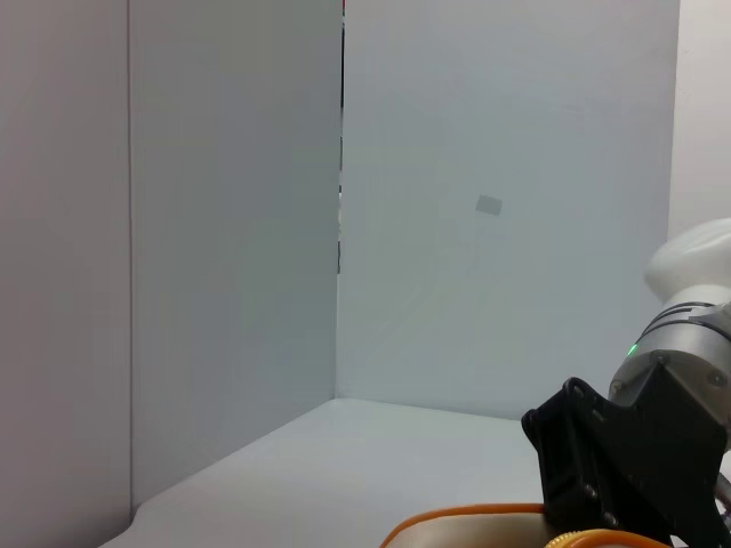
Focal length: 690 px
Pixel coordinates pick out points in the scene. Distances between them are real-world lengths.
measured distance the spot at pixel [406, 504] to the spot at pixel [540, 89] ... 51.3cm
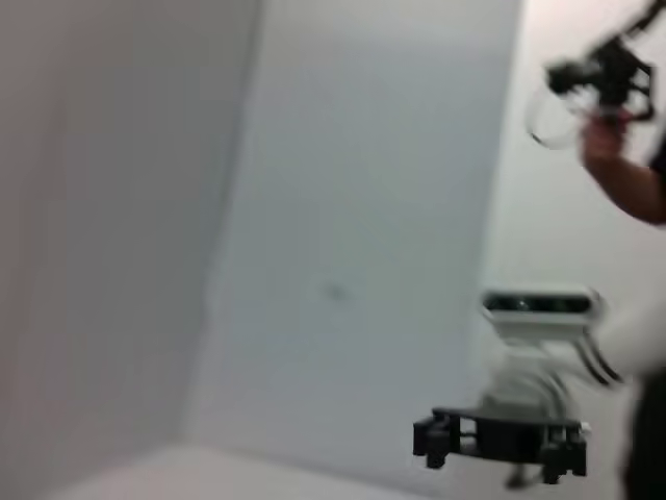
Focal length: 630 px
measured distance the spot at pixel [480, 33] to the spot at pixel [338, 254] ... 46.2cm
